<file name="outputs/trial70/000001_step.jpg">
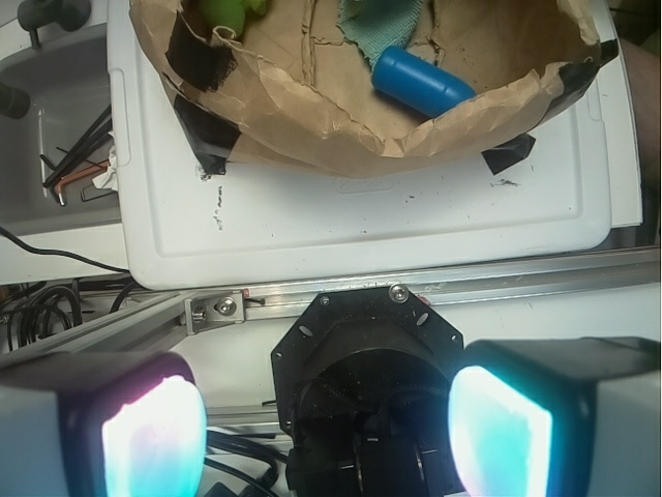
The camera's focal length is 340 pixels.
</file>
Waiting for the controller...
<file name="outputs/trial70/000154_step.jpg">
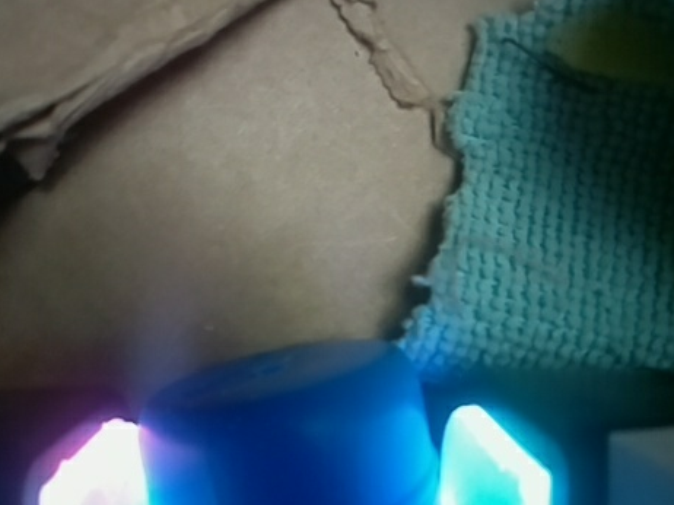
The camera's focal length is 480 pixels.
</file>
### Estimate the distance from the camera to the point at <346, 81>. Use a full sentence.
In this image, the depth of the point at <346, 81> is roughly 0.091 meters.

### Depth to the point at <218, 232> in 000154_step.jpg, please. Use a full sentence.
The z-distance from the camera to the point at <218, 232> in 000154_step.jpg is 0.085 meters.

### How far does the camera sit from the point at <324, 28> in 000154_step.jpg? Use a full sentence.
The scene depth at the point at <324, 28> in 000154_step.jpg is 0.090 meters.

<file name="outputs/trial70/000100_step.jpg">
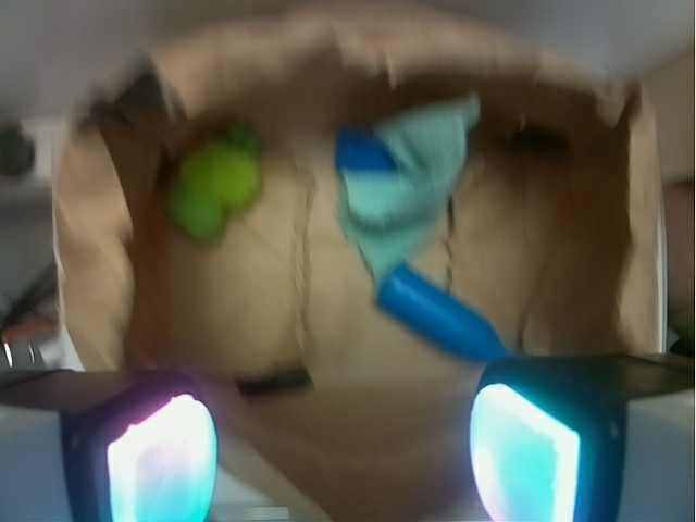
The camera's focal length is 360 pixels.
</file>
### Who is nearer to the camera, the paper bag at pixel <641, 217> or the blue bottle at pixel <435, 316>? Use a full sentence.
For the paper bag at pixel <641, 217> versus the blue bottle at pixel <435, 316>, closer to the camera is the paper bag.

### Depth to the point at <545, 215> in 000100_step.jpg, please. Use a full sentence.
The depth of the point at <545, 215> in 000100_step.jpg is 0.229 meters.

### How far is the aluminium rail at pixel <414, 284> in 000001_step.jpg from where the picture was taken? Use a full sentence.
Relative to the camera, the aluminium rail at pixel <414, 284> in 000001_step.jpg sits at a depth of 0.285 meters.

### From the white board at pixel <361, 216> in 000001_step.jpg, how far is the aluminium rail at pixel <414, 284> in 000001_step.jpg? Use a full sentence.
In the real scene, the white board at pixel <361, 216> in 000001_step.jpg and the aluminium rail at pixel <414, 284> in 000001_step.jpg are separated by 0.071 meters, point to point.

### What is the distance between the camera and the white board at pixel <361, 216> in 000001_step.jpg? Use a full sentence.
Relative to the camera, the white board at pixel <361, 216> in 000001_step.jpg sits at a depth of 0.288 meters.

